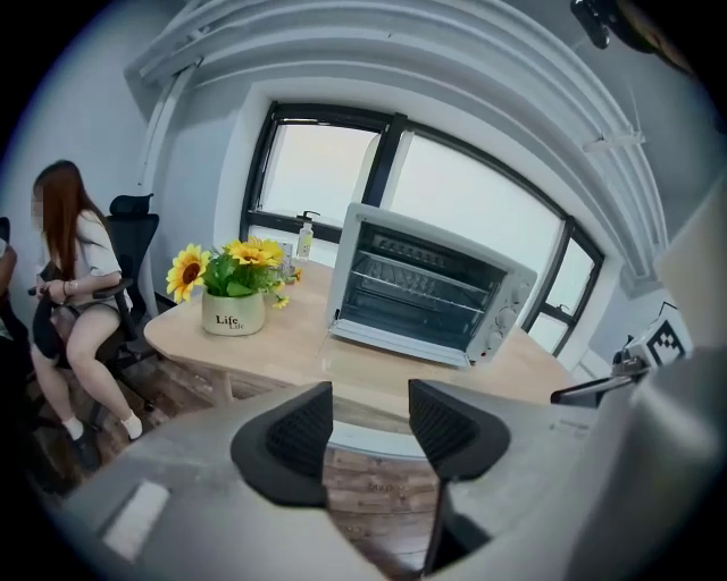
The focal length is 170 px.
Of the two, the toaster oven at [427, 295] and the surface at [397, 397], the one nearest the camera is the surface at [397, 397].
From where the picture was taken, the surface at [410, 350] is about 34.8cm away.
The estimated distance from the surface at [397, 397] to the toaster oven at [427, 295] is 19.7cm.
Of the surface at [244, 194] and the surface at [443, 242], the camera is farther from the surface at [244, 194].
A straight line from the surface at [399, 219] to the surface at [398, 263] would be 8.7cm long.
